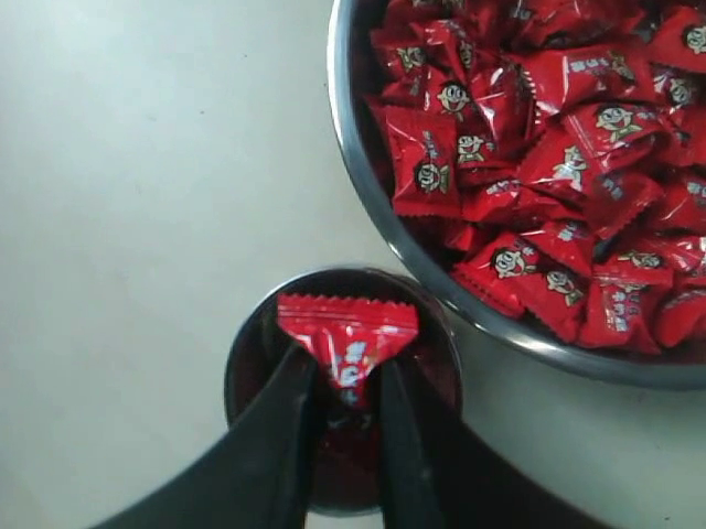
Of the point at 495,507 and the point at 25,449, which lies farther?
the point at 25,449

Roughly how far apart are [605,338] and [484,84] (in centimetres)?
10.1

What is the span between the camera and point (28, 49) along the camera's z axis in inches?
10.25

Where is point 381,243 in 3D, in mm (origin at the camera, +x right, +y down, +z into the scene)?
(13, 1, 233)

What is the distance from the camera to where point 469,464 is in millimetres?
73

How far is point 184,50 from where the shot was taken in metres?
0.252

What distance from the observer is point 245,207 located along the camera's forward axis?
241 mm

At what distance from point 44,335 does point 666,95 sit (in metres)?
0.278

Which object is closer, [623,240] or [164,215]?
[623,240]

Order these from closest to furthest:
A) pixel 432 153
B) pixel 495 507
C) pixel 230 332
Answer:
pixel 495 507 → pixel 432 153 → pixel 230 332

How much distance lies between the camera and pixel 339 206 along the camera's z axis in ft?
0.775

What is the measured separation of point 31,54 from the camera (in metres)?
0.260

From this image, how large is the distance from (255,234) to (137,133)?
0.239 ft

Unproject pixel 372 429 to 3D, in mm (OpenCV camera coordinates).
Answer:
(4, 40, 115)

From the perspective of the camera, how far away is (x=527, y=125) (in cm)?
21.1

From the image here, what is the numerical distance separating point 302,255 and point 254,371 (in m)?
0.081

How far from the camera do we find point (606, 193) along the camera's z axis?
0.196 meters
